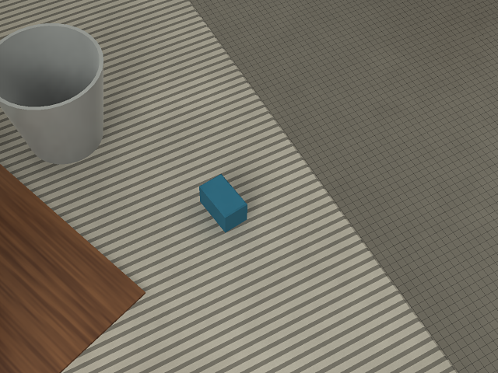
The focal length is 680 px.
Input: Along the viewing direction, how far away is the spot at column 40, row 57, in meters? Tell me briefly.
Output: 0.569 m from the camera.
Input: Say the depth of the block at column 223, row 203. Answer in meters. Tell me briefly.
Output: 0.533 m from the camera.
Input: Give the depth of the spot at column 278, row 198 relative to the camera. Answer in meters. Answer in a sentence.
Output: I'd estimate 0.566 m.
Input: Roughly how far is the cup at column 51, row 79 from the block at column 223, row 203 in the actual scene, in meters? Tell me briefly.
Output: About 0.191 m, straight-line.
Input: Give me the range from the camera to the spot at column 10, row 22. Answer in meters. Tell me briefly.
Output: Estimated at 0.676 m.
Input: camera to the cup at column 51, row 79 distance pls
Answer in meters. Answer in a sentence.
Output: It's roughly 0.588 m from the lens.
